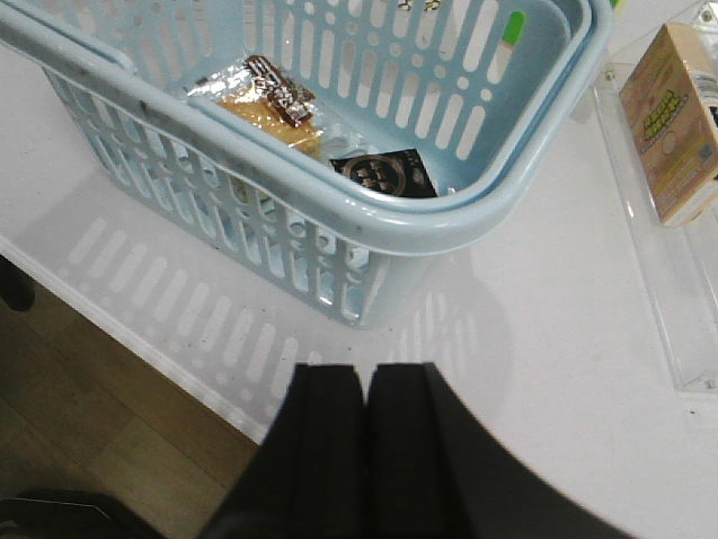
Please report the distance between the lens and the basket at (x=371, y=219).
The basket at (x=371, y=219) sits about 8.5 in away.

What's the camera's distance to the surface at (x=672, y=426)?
15.2 in from the camera.

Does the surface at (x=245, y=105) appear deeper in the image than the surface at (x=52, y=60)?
Yes.

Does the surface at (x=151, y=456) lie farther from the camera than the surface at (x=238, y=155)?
Yes.

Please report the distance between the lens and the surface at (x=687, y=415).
15.4 in from the camera.

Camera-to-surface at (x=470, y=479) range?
2.9 in from the camera.

